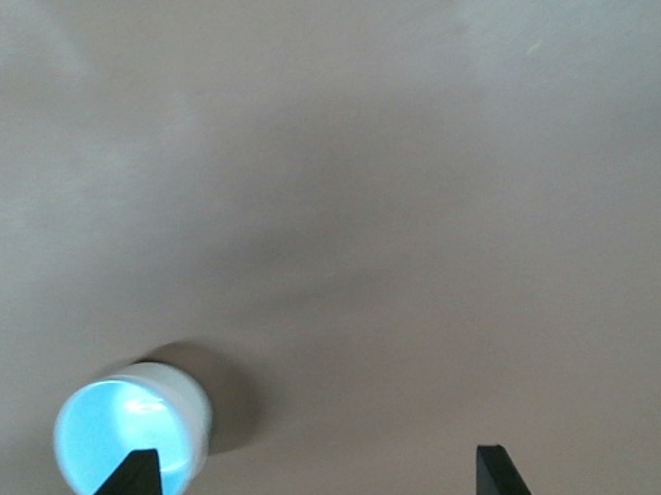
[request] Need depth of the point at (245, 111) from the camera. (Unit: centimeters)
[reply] It's roughly 40.9 cm from the lens.
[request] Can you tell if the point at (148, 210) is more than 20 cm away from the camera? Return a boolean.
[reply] True
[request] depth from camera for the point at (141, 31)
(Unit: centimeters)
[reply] Estimated at 40.3 cm.
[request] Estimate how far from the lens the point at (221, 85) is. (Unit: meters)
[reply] About 0.406 m from the camera.
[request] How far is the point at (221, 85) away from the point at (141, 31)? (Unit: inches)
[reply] It comes to 2.8 in.
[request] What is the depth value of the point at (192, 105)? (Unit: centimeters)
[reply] I'd estimate 41.5 cm.
